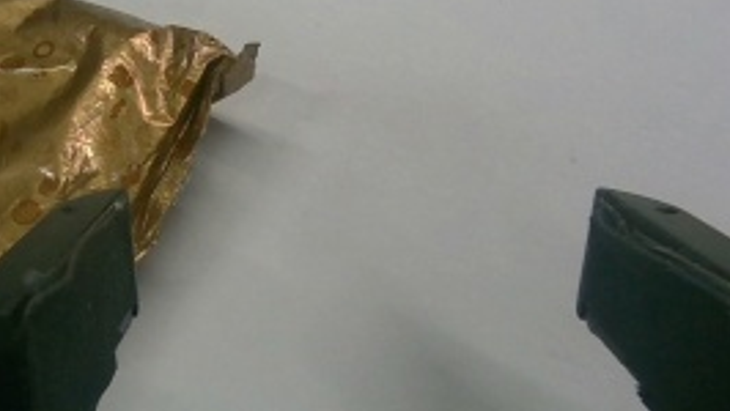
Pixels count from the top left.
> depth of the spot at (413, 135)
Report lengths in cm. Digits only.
17.3
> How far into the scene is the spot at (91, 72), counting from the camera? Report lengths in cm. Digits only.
14.2
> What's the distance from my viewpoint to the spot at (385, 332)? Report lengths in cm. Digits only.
14.4
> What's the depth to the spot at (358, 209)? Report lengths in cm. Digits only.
16.1
